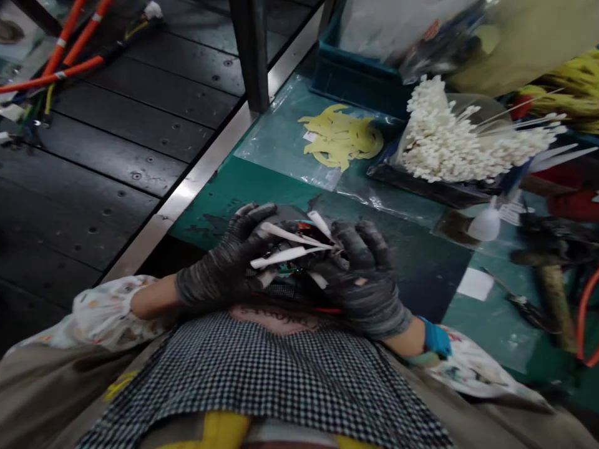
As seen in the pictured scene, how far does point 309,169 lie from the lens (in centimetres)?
36.9

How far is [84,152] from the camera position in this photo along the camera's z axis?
316 millimetres

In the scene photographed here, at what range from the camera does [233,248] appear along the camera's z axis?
0.213 m

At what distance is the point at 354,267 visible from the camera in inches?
8.13

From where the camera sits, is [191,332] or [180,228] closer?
[191,332]

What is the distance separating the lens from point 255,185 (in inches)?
13.89

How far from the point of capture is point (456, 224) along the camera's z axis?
0.399 meters

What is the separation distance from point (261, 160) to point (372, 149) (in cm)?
20.9

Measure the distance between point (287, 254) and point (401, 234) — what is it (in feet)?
0.846

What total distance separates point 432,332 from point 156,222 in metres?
0.441

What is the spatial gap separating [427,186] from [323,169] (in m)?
0.175

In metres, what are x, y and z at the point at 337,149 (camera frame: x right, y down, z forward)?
(0.068, -0.184, 0.378)

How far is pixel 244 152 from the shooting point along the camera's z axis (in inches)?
13.84

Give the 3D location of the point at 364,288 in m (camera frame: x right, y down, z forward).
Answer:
(0.064, 0.086, 0.211)

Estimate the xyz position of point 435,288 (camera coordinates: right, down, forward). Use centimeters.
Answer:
(23.2, 14.7, 38.2)

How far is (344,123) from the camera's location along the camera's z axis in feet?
1.263

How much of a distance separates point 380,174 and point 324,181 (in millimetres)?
96

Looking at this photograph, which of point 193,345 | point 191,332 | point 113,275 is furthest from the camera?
point 113,275

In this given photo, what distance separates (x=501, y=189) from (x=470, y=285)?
0.715 feet

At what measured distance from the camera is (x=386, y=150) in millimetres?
394

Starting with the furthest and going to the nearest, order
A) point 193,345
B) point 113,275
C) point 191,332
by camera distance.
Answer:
point 113,275, point 191,332, point 193,345

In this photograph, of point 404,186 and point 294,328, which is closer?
point 294,328

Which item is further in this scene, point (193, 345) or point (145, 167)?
point (145, 167)
